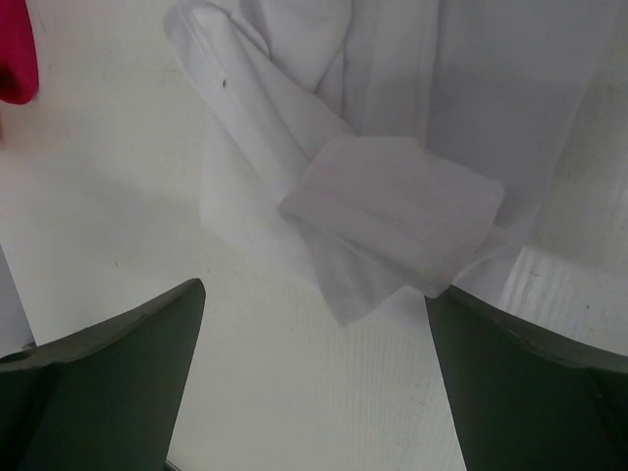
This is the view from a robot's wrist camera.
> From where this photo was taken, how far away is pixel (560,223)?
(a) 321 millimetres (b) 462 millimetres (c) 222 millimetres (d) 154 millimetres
(d) 154 millimetres
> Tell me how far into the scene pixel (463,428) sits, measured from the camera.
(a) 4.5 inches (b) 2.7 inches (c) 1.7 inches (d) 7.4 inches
(a) 4.5 inches
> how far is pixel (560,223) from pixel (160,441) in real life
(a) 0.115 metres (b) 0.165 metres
(b) 0.165 metres
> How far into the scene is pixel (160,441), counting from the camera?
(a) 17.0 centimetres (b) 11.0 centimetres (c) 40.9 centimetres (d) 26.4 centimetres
(b) 11.0 centimetres
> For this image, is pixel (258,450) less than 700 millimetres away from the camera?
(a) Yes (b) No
(a) Yes
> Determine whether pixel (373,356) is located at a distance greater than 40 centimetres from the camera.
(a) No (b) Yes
(a) No
